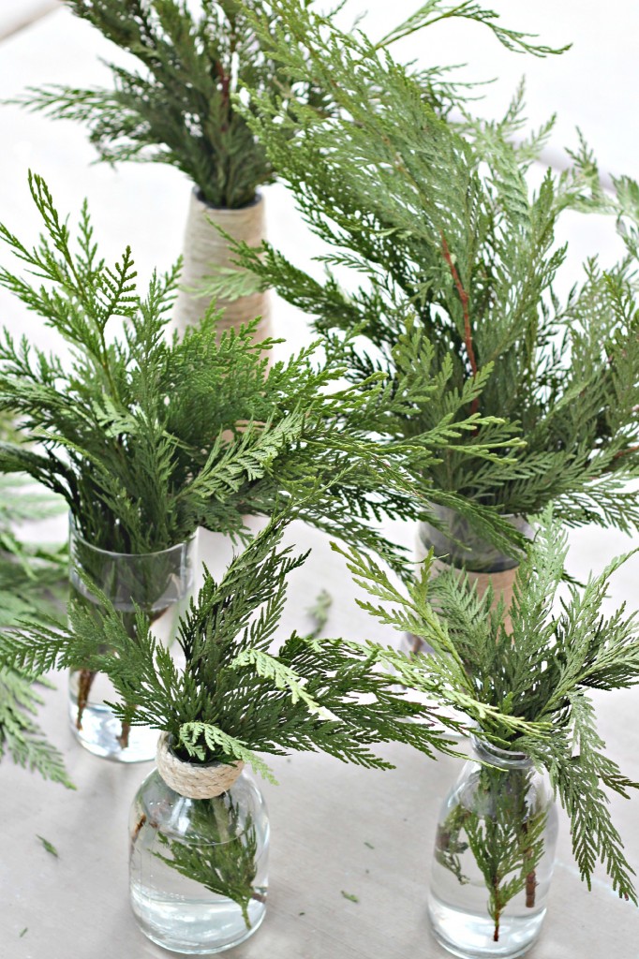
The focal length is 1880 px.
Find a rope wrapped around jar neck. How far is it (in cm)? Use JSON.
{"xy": [195, 774], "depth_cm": 107.4}
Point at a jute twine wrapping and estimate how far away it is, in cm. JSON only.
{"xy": [217, 255], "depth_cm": 149.3}
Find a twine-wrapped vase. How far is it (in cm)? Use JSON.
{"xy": [199, 855], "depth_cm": 109.7}
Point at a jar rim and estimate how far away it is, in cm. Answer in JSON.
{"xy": [125, 554], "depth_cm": 117.5}
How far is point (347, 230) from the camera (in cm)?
117.8
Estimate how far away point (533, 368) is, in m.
1.227
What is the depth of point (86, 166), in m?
1.886
